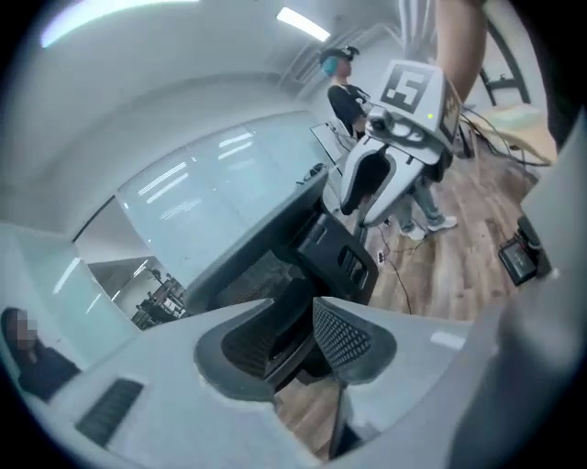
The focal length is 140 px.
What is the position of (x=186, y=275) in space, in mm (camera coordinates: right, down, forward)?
(-1216, 486, 1315)

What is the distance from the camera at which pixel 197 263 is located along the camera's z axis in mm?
1400

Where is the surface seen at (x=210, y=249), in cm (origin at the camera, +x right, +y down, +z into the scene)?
(-98.4, 20.1, 149.7)

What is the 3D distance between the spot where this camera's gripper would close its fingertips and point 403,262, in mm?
1250

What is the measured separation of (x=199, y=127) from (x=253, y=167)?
99.9 centimetres

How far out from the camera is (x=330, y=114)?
2.722m

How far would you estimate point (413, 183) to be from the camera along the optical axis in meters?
0.110

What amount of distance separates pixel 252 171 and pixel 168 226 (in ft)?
4.331

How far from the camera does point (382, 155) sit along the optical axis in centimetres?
14.5

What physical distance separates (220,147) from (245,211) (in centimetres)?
100.0

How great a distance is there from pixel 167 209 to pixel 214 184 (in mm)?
640

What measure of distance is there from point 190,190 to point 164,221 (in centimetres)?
46.4

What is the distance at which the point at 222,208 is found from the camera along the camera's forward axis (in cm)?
161.5

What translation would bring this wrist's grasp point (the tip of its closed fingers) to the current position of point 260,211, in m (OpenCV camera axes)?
(-0.465, -0.359, 1.796)

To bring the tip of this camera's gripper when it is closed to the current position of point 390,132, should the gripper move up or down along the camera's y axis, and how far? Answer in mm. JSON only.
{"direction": "up", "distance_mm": 165}

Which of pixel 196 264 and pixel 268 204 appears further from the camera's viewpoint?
pixel 268 204

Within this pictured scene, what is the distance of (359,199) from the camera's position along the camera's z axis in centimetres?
17.6

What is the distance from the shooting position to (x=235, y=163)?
1.743 m

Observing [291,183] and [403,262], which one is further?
[291,183]

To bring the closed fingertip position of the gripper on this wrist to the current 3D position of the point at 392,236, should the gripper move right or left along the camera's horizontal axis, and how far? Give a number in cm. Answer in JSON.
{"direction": "right", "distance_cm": 98.7}

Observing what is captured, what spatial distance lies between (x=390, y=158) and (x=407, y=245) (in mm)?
1299

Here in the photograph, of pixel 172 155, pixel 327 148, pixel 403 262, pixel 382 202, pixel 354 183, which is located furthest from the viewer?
pixel 327 148

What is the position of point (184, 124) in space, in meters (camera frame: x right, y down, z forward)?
(-1.502, -1.510, 1.318)

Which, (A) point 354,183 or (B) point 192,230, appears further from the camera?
(B) point 192,230

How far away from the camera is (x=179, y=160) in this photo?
1.323m

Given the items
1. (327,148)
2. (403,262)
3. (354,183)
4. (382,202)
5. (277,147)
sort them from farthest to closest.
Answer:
(327,148)
(277,147)
(403,262)
(354,183)
(382,202)

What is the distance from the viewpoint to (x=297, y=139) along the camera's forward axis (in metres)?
2.462
